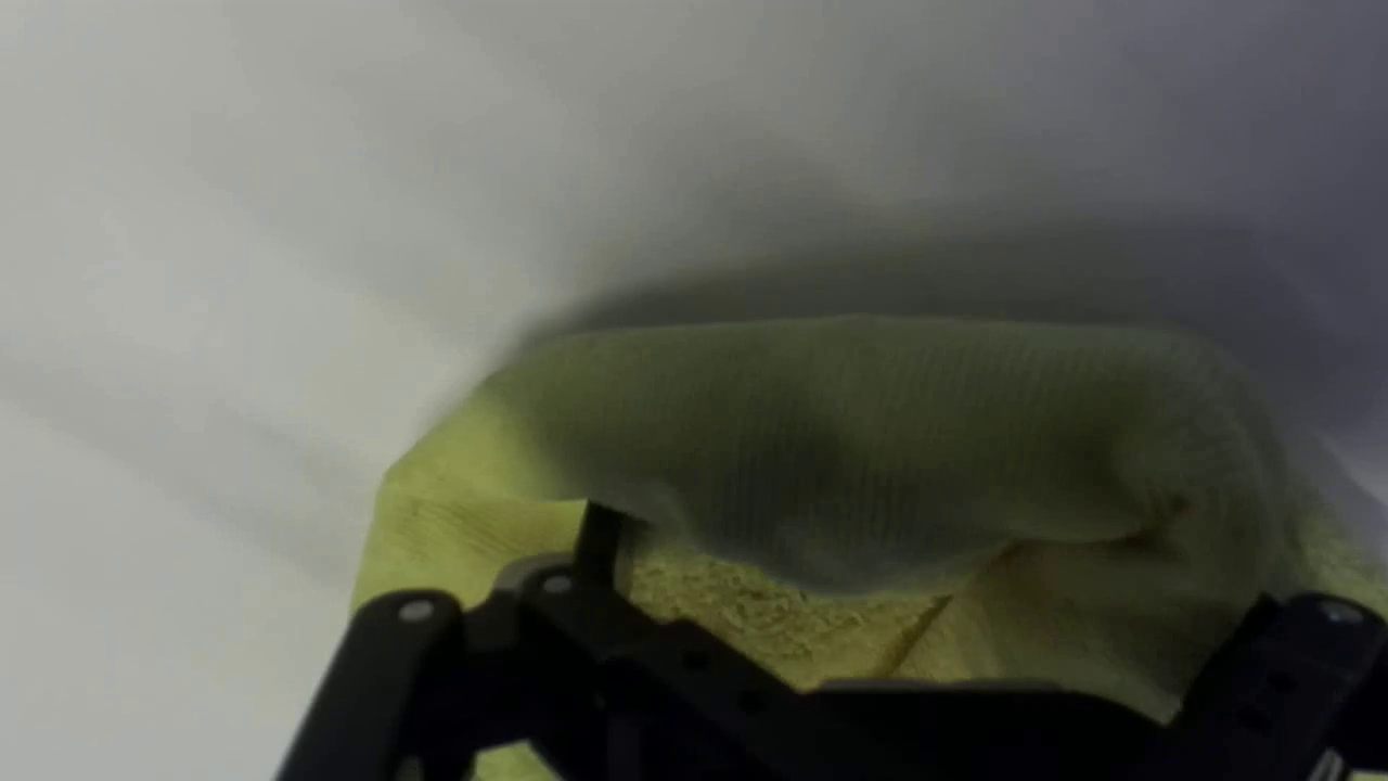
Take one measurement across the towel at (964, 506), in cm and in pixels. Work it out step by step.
True size ≈ 17.5 cm
Edge pixels: (405, 456), (1345, 541)
Size in pixels = √((1345 − 405)² + (541 − 456)²) = 944 px
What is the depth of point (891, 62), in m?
0.14
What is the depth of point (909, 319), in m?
0.14
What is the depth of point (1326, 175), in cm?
13.7
